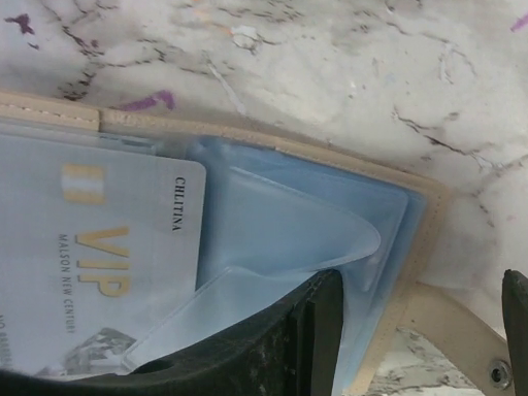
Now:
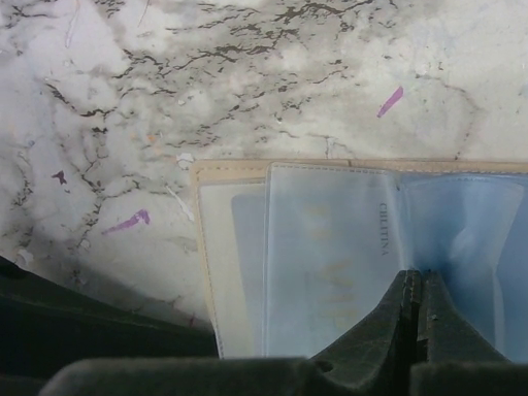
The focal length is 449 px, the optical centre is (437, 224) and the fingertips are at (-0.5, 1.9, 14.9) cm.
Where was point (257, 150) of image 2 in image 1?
[352, 40]
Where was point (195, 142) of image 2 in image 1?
[264, 15]
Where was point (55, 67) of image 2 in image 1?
out of view
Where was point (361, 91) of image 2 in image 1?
out of view
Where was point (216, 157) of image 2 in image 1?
[291, 40]
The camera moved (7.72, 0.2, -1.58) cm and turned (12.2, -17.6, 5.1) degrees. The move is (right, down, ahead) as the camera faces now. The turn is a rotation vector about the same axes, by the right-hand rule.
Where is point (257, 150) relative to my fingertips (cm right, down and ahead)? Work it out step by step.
Same point in image 1: (352, 40)
Lens distortion: small
Corrected for the turn = (352, 40) rotated by (-12.2, 17.6, -5.1) degrees = (482, 148)
Shift in x = 482 - 257 = 225 px
Pixels from centre = 482 - 437 = 45 px
Depth = (focal length * move right - pixels from centre * move ahead) / shift = (449 * 7.72 - 45 * (-1.58)) / 225 = (3466.28 - (-71.1)) / 225 = 3537.38 / 225 = 15.7 cm
Right of the camera = (x - centre x) * depth / focal length = (257 - 437) * 15.7 / 449 = -6.3 cm
Down from the camera = (y - centre y) * depth / focal length = (150 - 224) * 15.7 / 449 = -2.6 cm
From the fingertips = (right, down, depth) - fingertips = (-6.3, -2.6, 15.7) - (-0.5, 1.9, 14.9) = (-5.8, -4.5, 0.8) cm
Would the fingertips close on that exact spot? no
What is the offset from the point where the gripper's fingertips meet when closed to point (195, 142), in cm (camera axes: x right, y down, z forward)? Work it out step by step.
Same point in image 1: (264, 15)
Lens distortion: small
Corrected for the turn = (264, 15) rotated by (-12.2, 17.6, -5.1) degrees = (405, 140)
Shift in x = 405 - 195 = 210 px
Pixels from centre = 405 - 437 = -32 px
Depth = (focal length * move right - pixels from centre * move ahead) / shift = (449 * 7.72 - (-32) * (-1.58)) / 210 = (3466.28 - 50.56) / 210 = 3415.72 / 210 = 16.3 cm
Right of the camera = (x - centre x) * depth / focal length = (195 - 437) * 16.3 / 449 = -8.8 cm
Down from the camera = (y - centre y) * depth / focal length = (142 - 224) * 16.3 / 449 = -3.0 cm
From the fingertips = (right, down, depth) - fingertips = (-8.8, -3.0, 16.3) - (-0.5, 1.9, 14.9) = (-8.3, -4.9, 1.4) cm
Would the fingertips close on that exact spot? no
